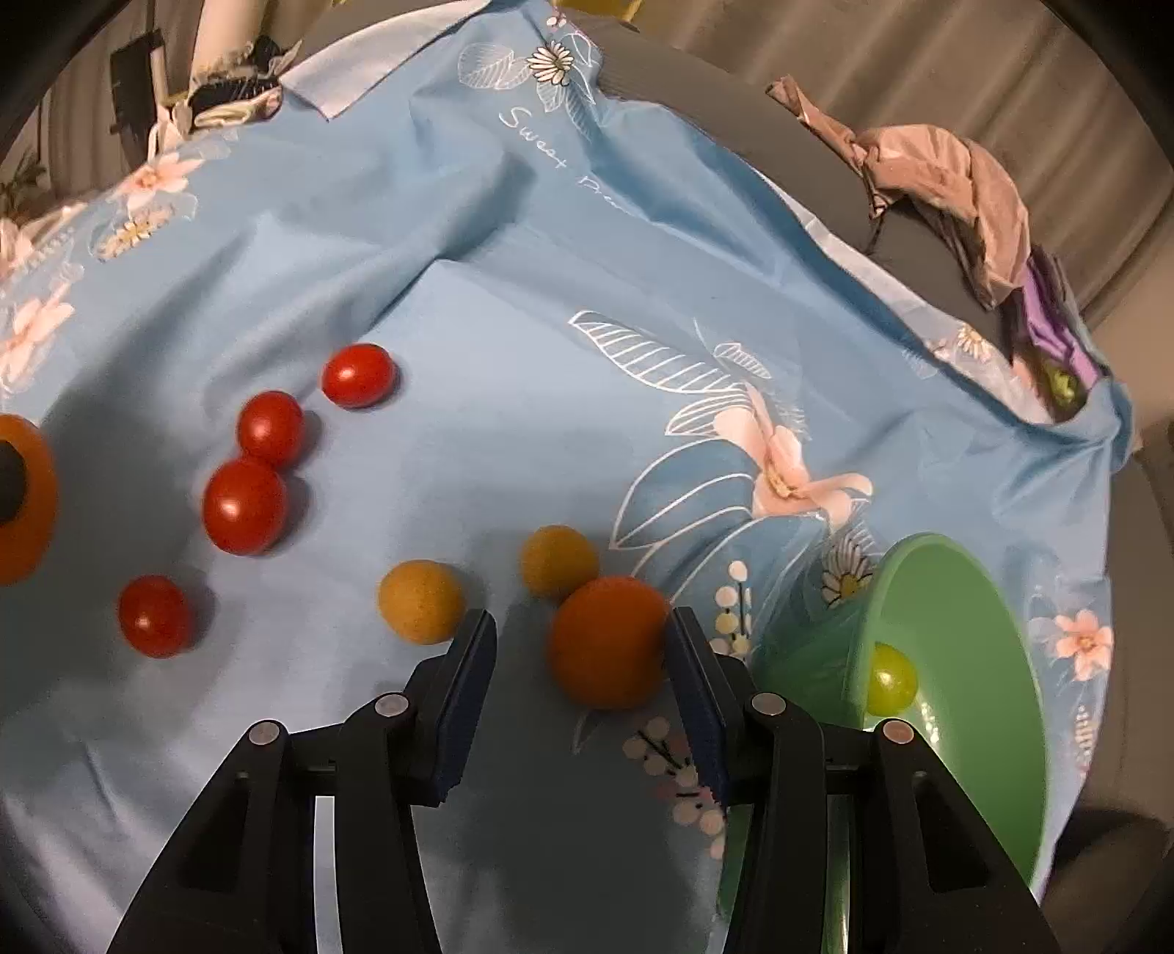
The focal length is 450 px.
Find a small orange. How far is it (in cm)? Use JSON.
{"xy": [605, 650], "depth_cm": 11.6}
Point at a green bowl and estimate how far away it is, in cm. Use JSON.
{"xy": [931, 601], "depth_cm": 16.5}
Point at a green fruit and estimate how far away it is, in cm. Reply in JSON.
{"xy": [894, 677], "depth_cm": 16.4}
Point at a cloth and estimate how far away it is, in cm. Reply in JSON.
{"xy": [756, 419], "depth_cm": 21.3}
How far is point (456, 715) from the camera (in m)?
0.08
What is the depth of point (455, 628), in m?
0.13
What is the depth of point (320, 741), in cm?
6.8
